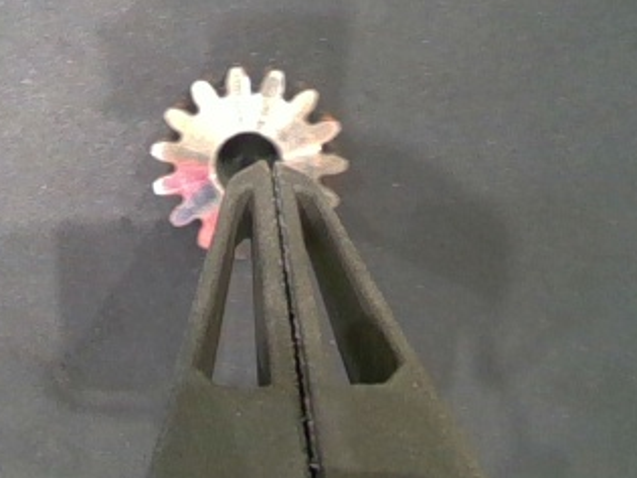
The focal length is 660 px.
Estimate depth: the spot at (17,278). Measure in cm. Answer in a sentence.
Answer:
The depth of the spot at (17,278) is 17.0 cm.
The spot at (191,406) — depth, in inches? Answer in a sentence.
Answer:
Relative to the camera, the spot at (191,406) sits at a depth of 2.9 in.
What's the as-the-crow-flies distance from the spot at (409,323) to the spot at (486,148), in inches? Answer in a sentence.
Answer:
The actual distance between the spot at (409,323) and the spot at (486,148) is close to 2.0 in.
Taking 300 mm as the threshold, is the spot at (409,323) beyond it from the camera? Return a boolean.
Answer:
false
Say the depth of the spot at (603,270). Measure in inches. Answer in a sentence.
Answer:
Looking through the camera, the spot at (603,270) is about 7.3 in away.
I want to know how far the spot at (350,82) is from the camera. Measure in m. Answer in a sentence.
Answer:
From where the picture was taken, the spot at (350,82) is about 0.163 m away.
